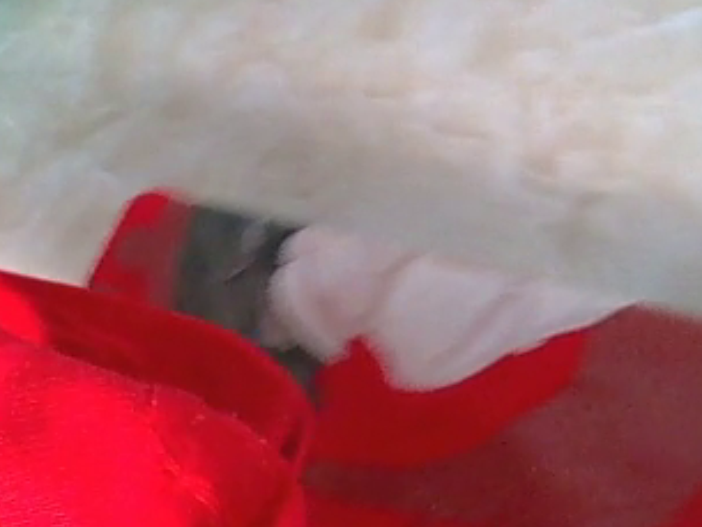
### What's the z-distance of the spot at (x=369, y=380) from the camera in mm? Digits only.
252

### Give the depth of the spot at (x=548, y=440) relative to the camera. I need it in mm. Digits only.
226

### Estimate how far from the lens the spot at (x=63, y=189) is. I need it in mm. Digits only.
405

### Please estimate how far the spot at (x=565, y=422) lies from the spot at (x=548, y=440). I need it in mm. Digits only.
6

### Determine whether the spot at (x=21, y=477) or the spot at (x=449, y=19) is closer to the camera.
spot at (x=21, y=477)

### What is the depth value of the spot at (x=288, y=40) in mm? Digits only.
376

